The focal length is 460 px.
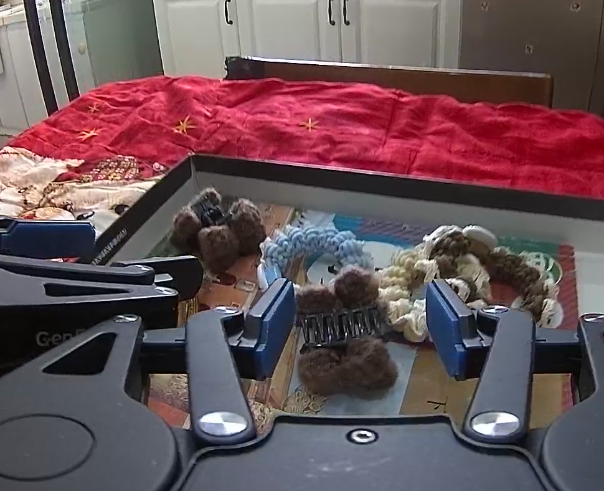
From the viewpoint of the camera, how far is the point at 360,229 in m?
0.30

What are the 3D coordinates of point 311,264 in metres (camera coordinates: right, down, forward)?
(0.006, 0.011, 0.278)

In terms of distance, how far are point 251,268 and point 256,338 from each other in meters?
0.18

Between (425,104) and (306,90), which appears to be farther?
(306,90)

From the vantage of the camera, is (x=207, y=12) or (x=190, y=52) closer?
(x=207, y=12)

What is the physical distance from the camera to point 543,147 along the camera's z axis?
0.36 metres

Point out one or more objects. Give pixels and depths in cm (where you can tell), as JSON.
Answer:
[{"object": "cream-and-brown crocheted scrunchie", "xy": [464, 267], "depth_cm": 22.3}, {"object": "shallow black box", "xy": [415, 183], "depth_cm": 28.4}, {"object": "light blue braided ring", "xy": [312, 248]}]

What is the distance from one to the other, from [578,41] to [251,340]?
1278 mm

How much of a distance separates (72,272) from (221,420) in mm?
87

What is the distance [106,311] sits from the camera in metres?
0.11

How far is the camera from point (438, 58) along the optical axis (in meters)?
1.50

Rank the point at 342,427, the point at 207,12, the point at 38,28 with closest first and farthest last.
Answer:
the point at 342,427 → the point at 38,28 → the point at 207,12

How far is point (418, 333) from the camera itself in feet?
0.71

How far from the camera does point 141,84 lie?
574 millimetres

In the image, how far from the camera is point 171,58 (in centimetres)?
197.2

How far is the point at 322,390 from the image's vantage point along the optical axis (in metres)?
0.21

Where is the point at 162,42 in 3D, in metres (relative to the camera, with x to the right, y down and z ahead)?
(-0.670, -0.907, 1.938)

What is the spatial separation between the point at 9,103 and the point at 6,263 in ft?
9.80
